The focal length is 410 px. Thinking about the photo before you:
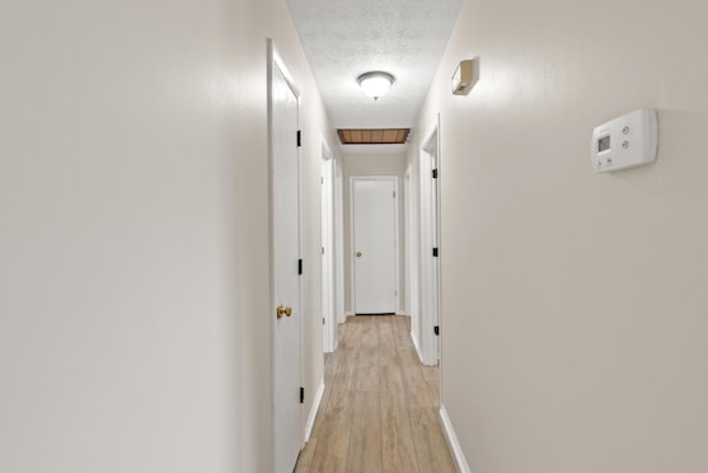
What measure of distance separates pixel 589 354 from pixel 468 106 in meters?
1.50

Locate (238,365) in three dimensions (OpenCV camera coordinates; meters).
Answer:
(-0.38, 0.43, 1.38)

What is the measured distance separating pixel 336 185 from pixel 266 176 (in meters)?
3.39

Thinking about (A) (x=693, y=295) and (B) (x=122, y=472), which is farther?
(B) (x=122, y=472)

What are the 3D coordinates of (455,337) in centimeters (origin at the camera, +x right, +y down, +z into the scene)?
(62, 61, 247)

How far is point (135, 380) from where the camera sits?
0.78m

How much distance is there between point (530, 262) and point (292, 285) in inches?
53.0

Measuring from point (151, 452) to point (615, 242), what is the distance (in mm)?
1027

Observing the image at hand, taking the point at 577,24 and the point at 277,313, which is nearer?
the point at 577,24

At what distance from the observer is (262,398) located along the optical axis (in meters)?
1.66

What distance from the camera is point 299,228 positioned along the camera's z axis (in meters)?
2.49

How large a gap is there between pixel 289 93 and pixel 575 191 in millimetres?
1653

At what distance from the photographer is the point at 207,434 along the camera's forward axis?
1.11 metres

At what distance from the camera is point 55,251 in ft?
1.97

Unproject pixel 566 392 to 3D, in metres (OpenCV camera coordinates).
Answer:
(0.55, 0.41, 1.06)

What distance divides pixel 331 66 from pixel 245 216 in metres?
1.84

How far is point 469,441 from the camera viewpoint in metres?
2.08

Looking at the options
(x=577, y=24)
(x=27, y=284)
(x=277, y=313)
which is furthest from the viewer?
(x=277, y=313)

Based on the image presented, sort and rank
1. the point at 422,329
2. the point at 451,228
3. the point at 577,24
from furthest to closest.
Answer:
1. the point at 422,329
2. the point at 451,228
3. the point at 577,24

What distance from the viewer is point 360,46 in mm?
2579

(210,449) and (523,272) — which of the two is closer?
(210,449)

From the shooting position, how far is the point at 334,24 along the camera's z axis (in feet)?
7.61

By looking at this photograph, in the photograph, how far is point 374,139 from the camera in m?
5.22
